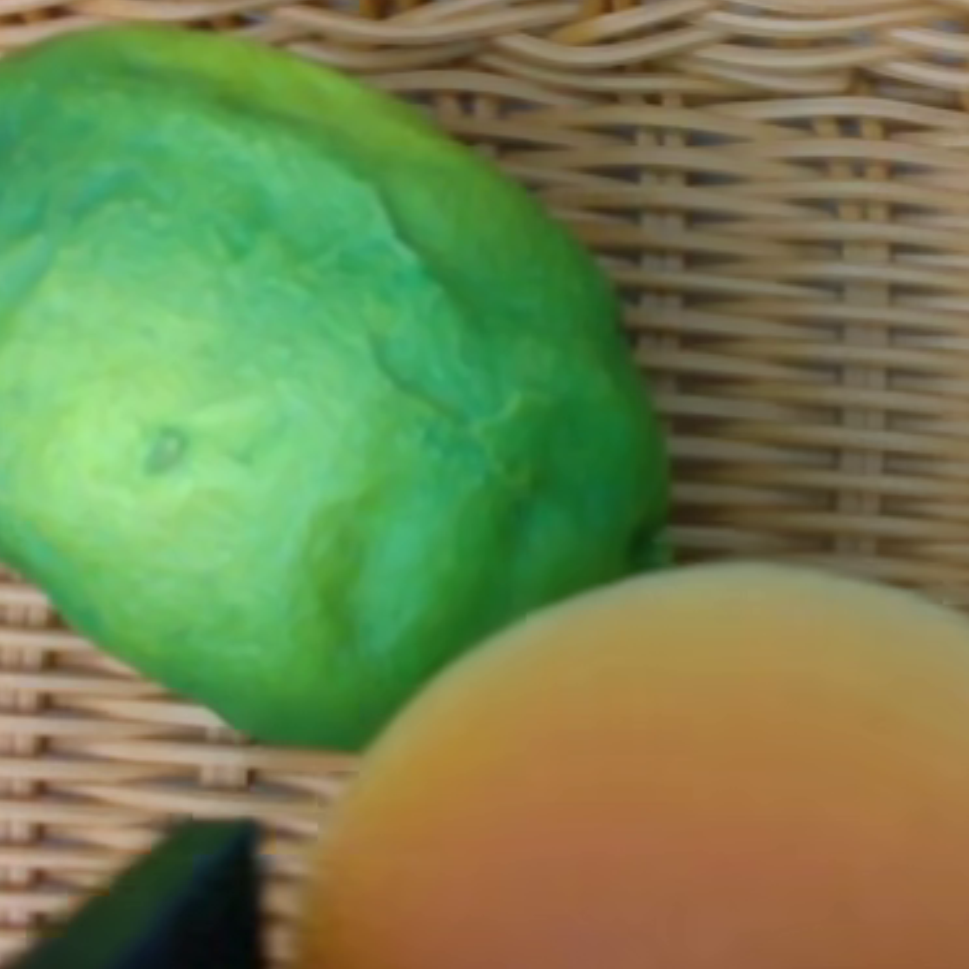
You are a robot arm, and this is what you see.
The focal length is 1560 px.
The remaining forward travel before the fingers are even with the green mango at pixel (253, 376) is 1.0 inches.
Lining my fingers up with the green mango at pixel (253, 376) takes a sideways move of 1.6 inches left.
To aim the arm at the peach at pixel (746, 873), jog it 0.1 inches left and 0.8 inches up.
